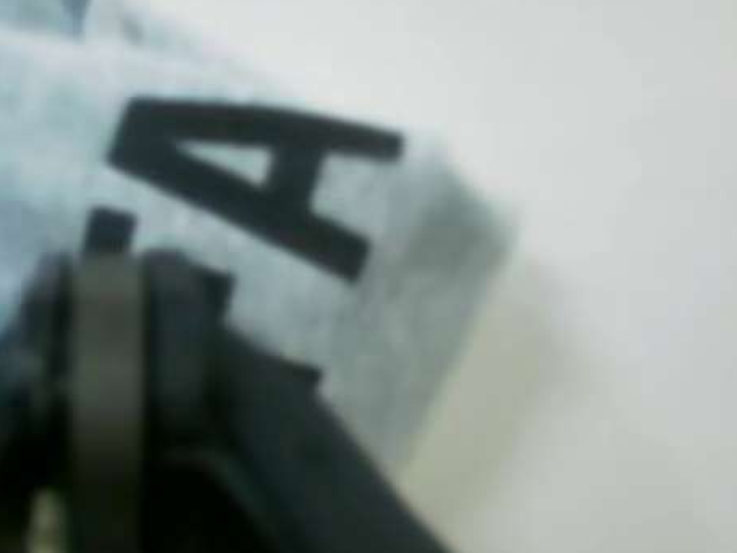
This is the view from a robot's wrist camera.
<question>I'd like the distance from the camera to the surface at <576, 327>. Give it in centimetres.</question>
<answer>About 16.9cm</answer>
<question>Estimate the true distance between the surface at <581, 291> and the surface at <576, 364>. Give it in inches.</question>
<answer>About 0.5in</answer>
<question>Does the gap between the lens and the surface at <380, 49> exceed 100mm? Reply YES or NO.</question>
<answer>YES</answer>
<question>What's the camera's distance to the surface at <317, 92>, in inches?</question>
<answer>About 7.3in</answer>
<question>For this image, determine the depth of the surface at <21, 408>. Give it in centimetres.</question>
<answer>About 8.5cm</answer>
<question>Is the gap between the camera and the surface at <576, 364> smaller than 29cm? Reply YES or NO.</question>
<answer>YES</answer>
